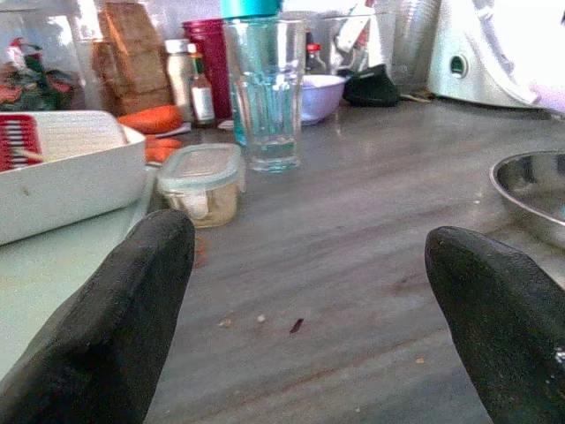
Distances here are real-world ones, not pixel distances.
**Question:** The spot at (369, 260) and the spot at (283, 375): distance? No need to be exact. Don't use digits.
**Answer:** ten centimetres

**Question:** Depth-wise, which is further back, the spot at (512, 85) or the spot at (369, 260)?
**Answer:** the spot at (512, 85)

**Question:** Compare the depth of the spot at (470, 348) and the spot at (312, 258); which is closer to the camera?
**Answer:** the spot at (470, 348)

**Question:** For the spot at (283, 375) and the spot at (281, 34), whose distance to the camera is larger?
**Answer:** the spot at (281, 34)

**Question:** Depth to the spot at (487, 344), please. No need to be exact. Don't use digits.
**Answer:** seven centimetres

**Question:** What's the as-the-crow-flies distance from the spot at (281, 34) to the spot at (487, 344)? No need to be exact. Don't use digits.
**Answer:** thirty-four centimetres

